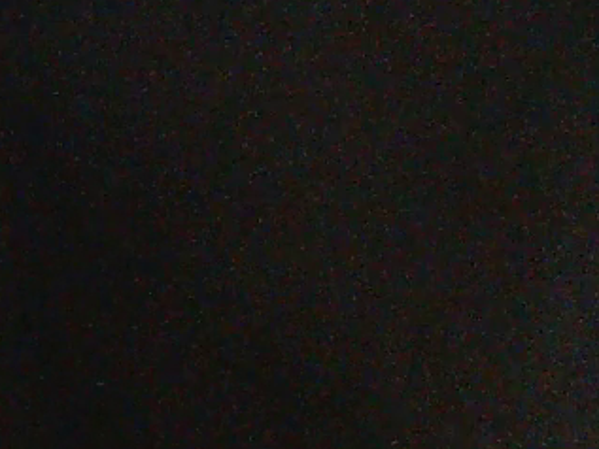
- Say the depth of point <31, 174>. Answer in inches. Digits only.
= 3.4
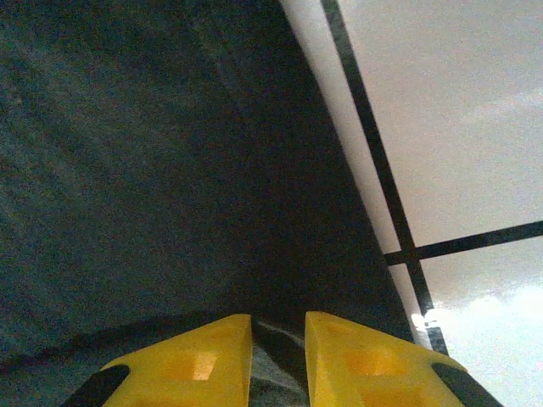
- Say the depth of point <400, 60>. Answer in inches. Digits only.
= 3.3
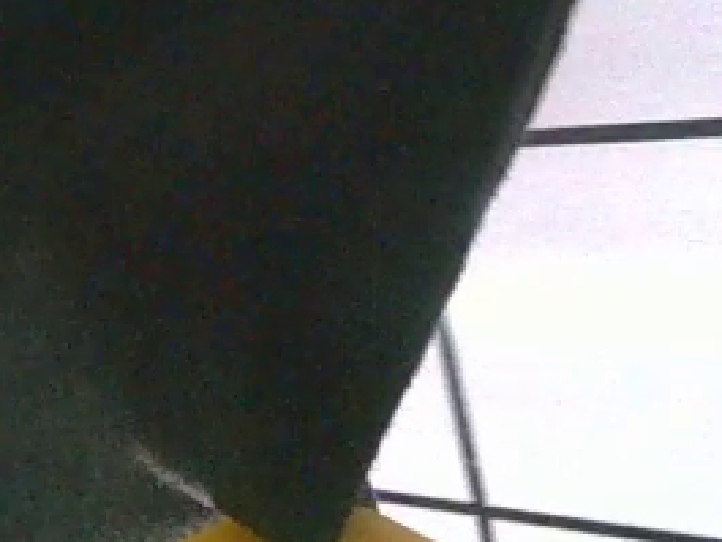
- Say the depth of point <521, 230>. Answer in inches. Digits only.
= 9.6
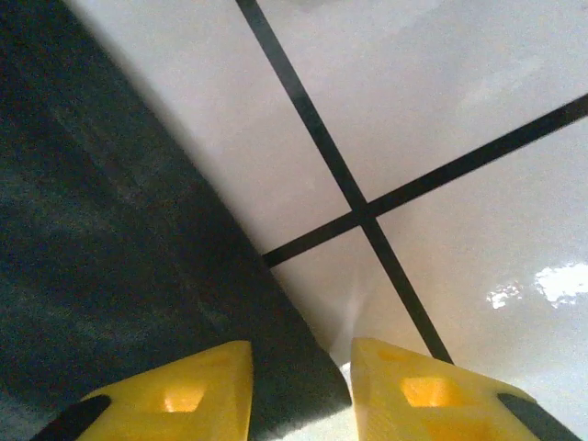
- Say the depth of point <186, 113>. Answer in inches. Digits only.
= 3.5
